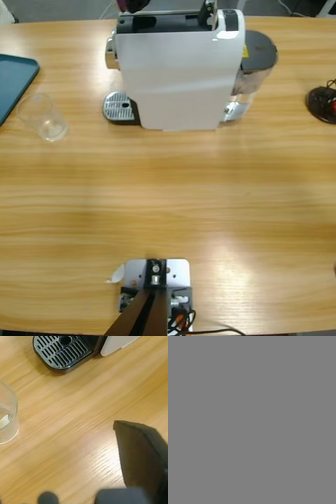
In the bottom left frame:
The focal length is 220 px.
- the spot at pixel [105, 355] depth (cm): 40.8
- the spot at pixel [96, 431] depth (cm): 36.1
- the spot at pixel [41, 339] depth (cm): 36.5
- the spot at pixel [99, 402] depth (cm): 37.9
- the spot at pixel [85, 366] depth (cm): 39.4
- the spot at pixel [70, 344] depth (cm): 37.3
